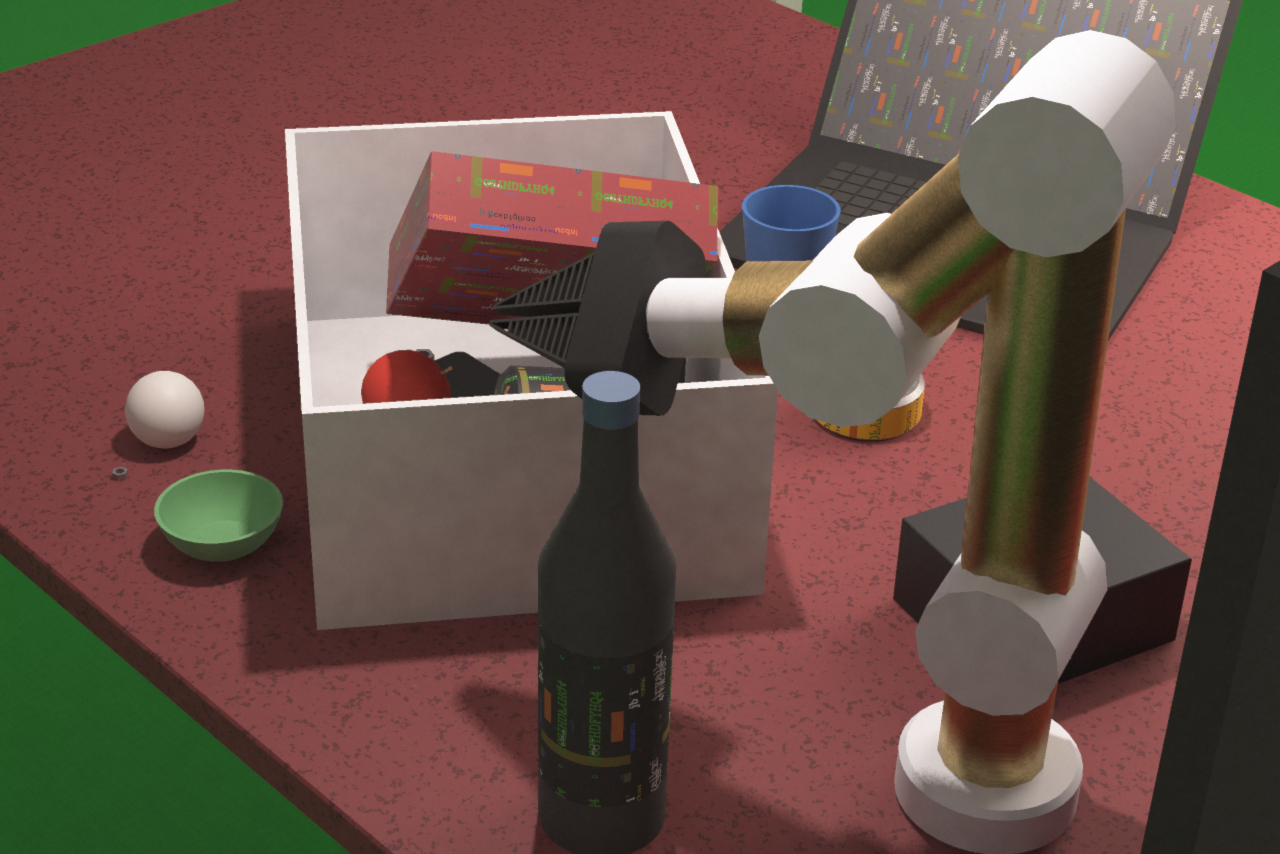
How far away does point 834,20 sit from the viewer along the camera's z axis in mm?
4479

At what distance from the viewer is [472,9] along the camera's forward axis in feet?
7.573

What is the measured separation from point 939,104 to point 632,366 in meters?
0.854

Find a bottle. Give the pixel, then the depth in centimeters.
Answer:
[605, 643], 118.7 centimeters

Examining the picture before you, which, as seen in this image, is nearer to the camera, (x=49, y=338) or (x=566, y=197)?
(x=566, y=197)

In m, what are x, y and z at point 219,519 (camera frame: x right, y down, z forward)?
(-0.294, 0.065, 1.534)

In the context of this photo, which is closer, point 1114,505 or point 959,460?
point 1114,505

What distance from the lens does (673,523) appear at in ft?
4.728

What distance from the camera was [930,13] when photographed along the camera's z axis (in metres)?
1.998

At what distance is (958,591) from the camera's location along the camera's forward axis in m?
1.204

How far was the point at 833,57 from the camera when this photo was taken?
6.665 ft

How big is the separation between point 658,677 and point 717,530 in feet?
0.807

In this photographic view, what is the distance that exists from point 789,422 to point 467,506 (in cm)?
34.6

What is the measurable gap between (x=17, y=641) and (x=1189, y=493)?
1.676 meters

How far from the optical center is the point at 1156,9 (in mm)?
1923

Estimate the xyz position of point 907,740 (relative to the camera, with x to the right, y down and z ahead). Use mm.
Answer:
(160, 188, 1315)

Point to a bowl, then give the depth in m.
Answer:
(219, 514), 1.535 m

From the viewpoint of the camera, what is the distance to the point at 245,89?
6.989 ft

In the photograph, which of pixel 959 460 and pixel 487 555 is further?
pixel 959 460
